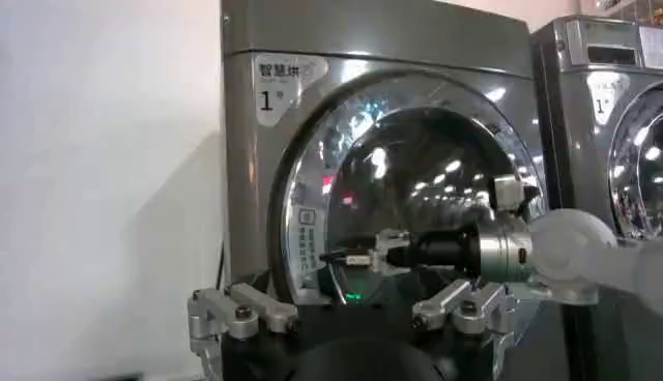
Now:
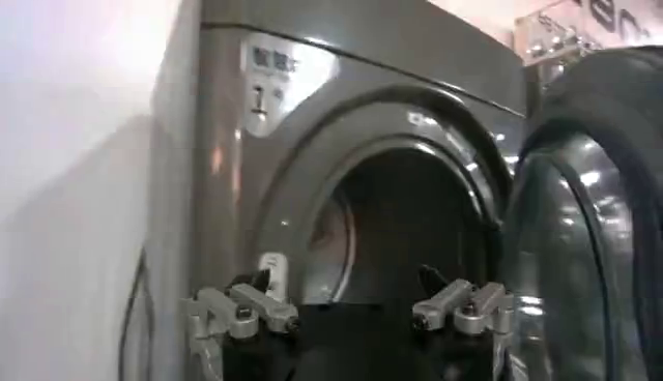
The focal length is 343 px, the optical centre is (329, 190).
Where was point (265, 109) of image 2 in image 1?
[271, 106]
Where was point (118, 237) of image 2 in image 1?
[206, 231]
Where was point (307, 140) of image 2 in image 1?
[308, 126]
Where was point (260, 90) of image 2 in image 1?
[266, 93]
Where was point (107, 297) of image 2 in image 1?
[202, 279]
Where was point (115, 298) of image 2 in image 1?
[208, 280]
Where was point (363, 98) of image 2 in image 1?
[354, 87]
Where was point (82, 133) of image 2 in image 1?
[174, 151]
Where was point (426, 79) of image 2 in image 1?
[415, 61]
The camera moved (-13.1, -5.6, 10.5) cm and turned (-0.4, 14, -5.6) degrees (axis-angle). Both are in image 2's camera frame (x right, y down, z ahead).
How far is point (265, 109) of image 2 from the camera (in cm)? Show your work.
Same point in image 1: (271, 106)
Lens distortion: small
Corrected for the turn = (271, 106) rotated by (0.4, -14, 5.6) degrees = (189, 87)
Parallax in x = 189 − 265 = -76 px
Pixels from centre = 189 − 329 = -140 px
Depth = (focal length × move right − pixels from centre × move ahead) ÷ parallax = (343 × (-13.1) − (-140) × 10.5) ÷ (-76) = (-4493.3 − (-1470)) ÷ (-76) = -3023.3 ÷ (-76) = 39.8 cm
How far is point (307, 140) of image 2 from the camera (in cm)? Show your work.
Same point in image 1: (308, 126)
Lens distortion: small
Corrected for the turn = (308, 126) rotated by (0.4, -14, 5.6) degrees = (228, 115)
Parallax in x = 228 − 307 = -79 px
Pixels from centre = 228 − 329 = -101 px
Depth = (focal length × move right − pixels from centre × move ahead) ÷ parallax = (343 × (-13.1) − (-101) × 10.5) ÷ (-79) = (-4493.3 − (-1060.5)) ÷ (-79) = -3432.8 ÷ (-79) = 43.5 cm
